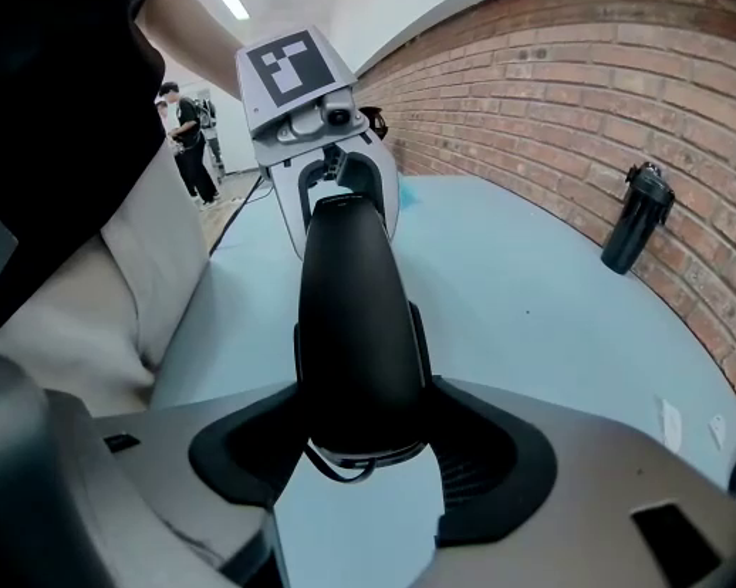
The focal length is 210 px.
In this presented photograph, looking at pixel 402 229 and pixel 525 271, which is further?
pixel 402 229

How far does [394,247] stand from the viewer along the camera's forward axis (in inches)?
13.17

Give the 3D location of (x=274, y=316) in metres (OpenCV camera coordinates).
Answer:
(-0.106, 0.026, 0.236)

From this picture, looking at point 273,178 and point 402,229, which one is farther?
point 402,229

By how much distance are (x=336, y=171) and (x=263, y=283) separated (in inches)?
6.77

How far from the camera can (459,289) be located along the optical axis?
0.870ft

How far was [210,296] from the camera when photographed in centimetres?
25.6

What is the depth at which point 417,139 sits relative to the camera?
1061 millimetres

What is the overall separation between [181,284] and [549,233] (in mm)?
672

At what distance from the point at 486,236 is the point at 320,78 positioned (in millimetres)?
366

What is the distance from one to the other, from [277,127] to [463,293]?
26.9cm

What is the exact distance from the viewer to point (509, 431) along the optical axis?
0.056m

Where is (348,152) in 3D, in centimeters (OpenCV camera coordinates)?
(-1.8, -12.6, 16.9)

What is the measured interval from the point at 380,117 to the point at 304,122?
1291 millimetres

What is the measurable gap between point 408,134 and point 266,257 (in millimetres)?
1324

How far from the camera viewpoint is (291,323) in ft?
0.754

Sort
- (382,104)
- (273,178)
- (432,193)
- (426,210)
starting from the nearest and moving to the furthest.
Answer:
(273,178) → (426,210) → (432,193) → (382,104)

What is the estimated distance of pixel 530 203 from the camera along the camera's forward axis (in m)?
0.514

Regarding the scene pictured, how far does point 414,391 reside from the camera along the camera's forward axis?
0.316ft

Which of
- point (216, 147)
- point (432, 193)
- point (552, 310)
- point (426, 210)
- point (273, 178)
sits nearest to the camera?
point (273, 178)

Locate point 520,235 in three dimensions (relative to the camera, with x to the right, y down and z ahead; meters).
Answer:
(0.313, -0.116, 0.372)

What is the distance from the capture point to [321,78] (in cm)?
11.5

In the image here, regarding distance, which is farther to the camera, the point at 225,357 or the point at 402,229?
the point at 402,229
